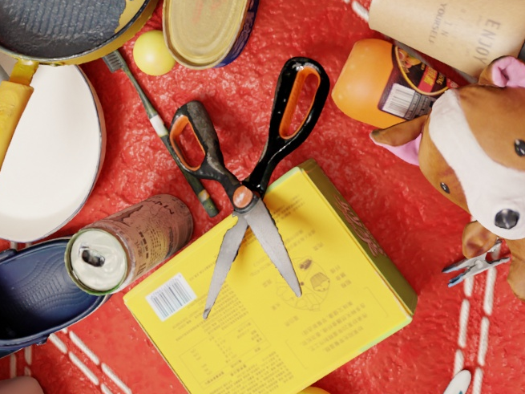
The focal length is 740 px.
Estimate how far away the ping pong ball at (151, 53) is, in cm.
65.9
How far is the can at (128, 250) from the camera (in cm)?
63.5
